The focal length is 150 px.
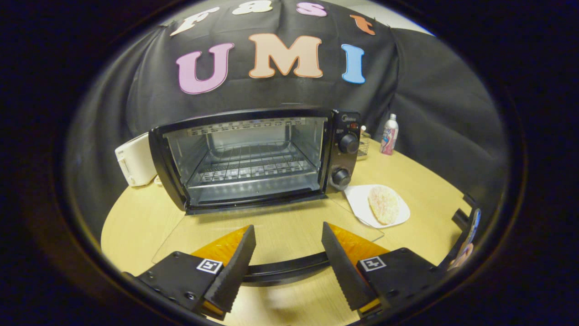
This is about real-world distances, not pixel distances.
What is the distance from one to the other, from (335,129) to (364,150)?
1.081 ft

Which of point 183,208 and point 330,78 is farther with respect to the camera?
point 330,78

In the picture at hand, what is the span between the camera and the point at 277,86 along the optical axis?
600mm

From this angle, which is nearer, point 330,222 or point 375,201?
point 330,222

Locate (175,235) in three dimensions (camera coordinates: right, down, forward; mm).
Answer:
(-207, 146, 179)

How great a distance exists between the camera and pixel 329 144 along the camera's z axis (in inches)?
9.38

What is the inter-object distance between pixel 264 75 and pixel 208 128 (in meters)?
0.55

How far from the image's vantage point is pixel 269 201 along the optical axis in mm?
253

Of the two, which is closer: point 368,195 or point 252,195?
point 252,195

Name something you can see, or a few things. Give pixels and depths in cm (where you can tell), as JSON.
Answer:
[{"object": "white appliance", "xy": [135, 160]}, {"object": "black toaster oven", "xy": [252, 158], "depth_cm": 39.1}, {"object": "small wire basket", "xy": [364, 144]}, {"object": "bottle", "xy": [389, 134], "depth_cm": 51.5}, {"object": "white plate", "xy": [361, 202], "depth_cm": 27.8}, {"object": "round wooden table", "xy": [137, 222]}]

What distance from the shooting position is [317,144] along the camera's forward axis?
10.23 inches

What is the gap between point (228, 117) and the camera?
0.17 m

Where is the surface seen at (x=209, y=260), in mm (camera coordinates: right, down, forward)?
(-49, 67, 62)

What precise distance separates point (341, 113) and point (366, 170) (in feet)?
0.96

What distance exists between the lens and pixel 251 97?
1.964 feet

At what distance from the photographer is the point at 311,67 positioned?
1.901ft

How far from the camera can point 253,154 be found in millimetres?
406

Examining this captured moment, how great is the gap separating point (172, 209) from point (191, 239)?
0.385 ft
